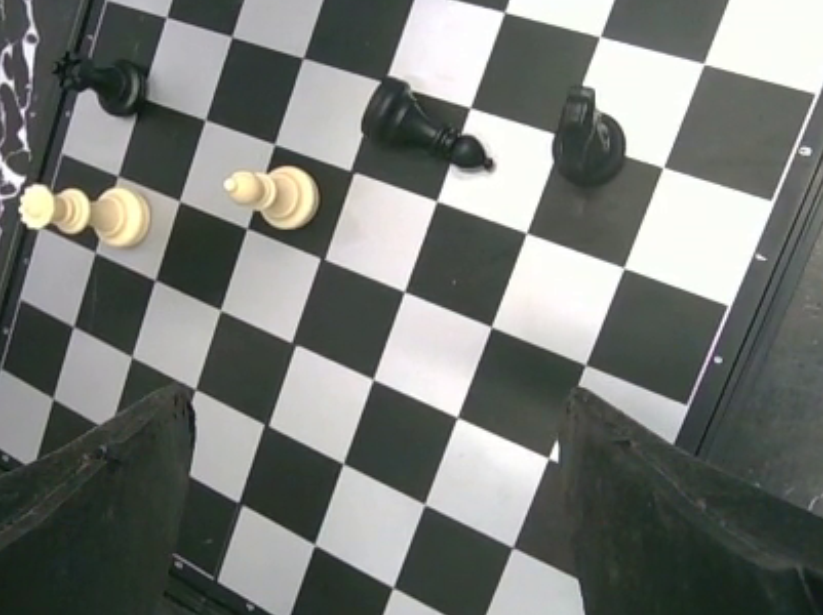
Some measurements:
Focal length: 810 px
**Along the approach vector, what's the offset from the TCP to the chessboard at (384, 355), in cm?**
Estimated 10.1 centimeters.

